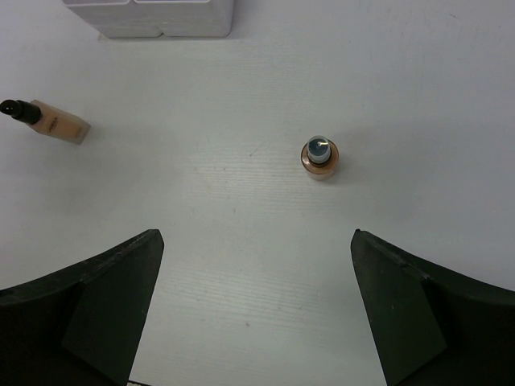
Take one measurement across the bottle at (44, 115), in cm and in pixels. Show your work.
Physical size: about 3.2 cm
Endpoints: (38, 132), (48, 106)
Size in the image = sqrt((48 - 38)^2 + (132 - 106)^2) = 28 px
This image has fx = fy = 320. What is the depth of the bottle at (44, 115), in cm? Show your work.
Distance from the camera = focal length * physical size / size in the image = 320 * 3.2 / 28 = 36.6 cm
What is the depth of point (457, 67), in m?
0.332
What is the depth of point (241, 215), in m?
0.372
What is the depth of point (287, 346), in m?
0.351
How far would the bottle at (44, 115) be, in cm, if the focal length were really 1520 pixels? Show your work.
Distance from the camera = focal length * physical size / size in the image = 1520 * 3.2 / 28 = 173.7 cm
